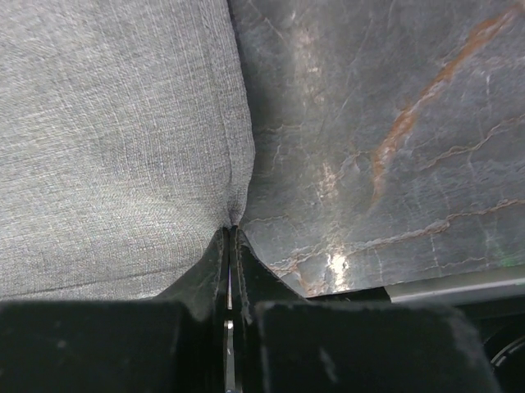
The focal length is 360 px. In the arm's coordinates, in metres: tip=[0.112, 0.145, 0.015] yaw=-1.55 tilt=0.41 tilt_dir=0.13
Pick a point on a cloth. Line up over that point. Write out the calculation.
Cloth: pixel (70, 139)
Where the gripper would land: (232, 221)
Offset right in the picture ≈ -0.066 m
Offset up in the picture ≈ 0.038 m
Picture right, in the arm's axes = (cos(yaw), sin(yaw)) = (cos(-1.55), sin(-1.55)) = (0.021, -1.000)
Picture up, in the arm's axes = (-sin(yaw), cos(yaw)) = (1.000, 0.021)
Move = offset right * picture right + offset up * picture up = -0.066 * (0.021, -1.000) + 0.038 * (1.000, 0.021) = (0.037, 0.067) m
Target = tip + move = (0.112, 0.145) + (0.037, 0.067) = (0.149, 0.212) m
Length of the move = sqrt(0.037^2 + 0.067^2) = 0.077 m
Lined up to begin with (within 0.02 m)? 0.077 >= 0.02, so no
